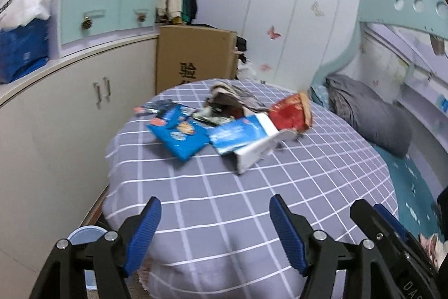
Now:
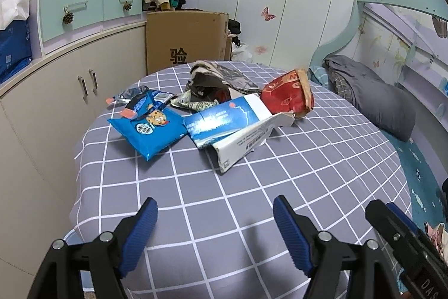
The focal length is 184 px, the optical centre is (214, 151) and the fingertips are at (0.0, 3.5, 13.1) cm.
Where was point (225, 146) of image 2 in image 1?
[243, 153]
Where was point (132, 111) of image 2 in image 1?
[160, 121]
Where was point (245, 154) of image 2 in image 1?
[257, 161]
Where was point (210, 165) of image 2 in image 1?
[229, 168]
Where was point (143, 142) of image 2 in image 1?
[178, 146]
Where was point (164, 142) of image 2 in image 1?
[194, 148]
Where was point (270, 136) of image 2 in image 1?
[276, 148]
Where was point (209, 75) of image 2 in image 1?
[228, 95]
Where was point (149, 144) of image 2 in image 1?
[183, 149]
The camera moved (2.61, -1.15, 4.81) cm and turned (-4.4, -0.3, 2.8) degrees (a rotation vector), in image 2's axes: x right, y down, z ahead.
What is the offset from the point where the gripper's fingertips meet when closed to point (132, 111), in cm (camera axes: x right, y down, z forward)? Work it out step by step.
Same point in image 1: (160, 121)
Lens distortion: too large to triangulate
Depth by eye ≈ 22.9 cm
Right of the camera ≈ -11.2 cm
Down from the camera ≈ -5.4 cm
From the fingertips = (right, down, depth) - fingertips = (-11.2, -5.4, 22.9) - (0.0, 3.5, 13.1) = (-11.2, -8.9, 9.8) cm
If I closed now, would that point be between the fingertips? no
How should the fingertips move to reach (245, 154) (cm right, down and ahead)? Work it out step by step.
Same point in image 1: (257, 161)
Lens distortion: small
With the camera's turn undone = (257, 161) rotated by (4.4, 0.3, -2.8) degrees = (258, 145)
Disparity in x = 258 - 245 = 13 px
Pixels from centre = 258 - 214 = 44 px
Depth = (focal length · move right - pixels from centre · move ahead) / disparity = (184 · 2.61 - 44 · 4.81) / 13 = (480.24 - 211.64) / 13 = 268.6 / 13 = 20.7 cm
Right of the camera = (x - centre x) · depth / focal length = (245 - 214) · 20.7 / 184 = 3.5 cm
Down from the camera = (y - centre y) · depth / focal length = (154 - 151) · 20.7 / 184 = 0.3 cm
From the fingertips = (right, down, depth) - fingertips = (3.5, 0.3, 20.7) - (0.0, 3.5, 13.1) = (3.5, -3.2, 7.6) cm
If I closed now, would that point be between the fingertips? no
